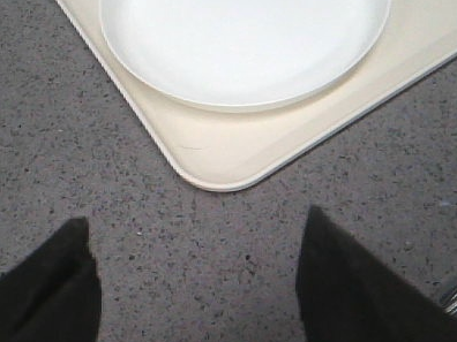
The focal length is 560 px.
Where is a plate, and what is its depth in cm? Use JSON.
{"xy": [244, 0], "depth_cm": 37.6}
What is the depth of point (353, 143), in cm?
31.4
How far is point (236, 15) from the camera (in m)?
0.370
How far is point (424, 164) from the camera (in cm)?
30.3
